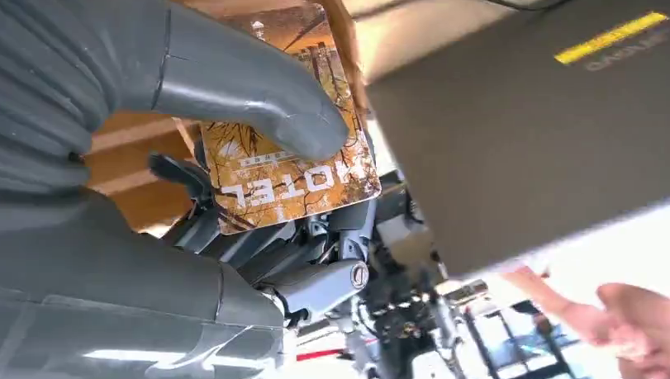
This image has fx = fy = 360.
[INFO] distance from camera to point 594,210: 171 millimetres
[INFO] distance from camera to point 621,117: 199 millimetres
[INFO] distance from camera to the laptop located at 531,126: 225 millimetres
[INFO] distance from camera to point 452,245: 193 millimetres
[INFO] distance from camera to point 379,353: 1861 millimetres
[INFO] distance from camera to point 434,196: 222 millimetres
